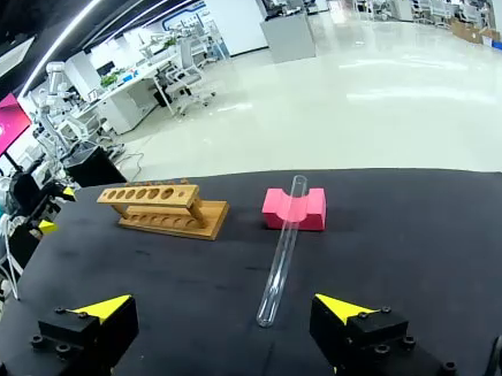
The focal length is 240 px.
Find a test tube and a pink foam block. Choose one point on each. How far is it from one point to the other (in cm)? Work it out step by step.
Test tube: pixel (282, 259), depth ≈ 29.6 cm
Pink foam block: pixel (307, 210), depth ≈ 29.0 cm
Gap across the image ≈ 6.8 cm
Depth gap = 29.6 - 29.0 = 0.6 cm
Distance = √(gap across the image² + depth gap²) = √(6.8² + 0.6²) = 6.8 cm
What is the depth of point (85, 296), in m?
0.387
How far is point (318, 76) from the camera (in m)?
2.488
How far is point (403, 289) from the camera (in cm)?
21.0
